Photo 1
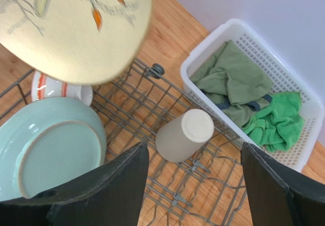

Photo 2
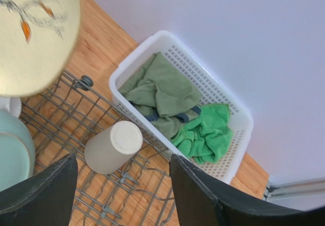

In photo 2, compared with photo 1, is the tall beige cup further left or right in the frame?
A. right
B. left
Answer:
B
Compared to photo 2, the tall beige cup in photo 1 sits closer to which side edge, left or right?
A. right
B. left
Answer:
A
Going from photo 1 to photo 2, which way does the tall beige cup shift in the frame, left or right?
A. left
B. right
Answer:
A
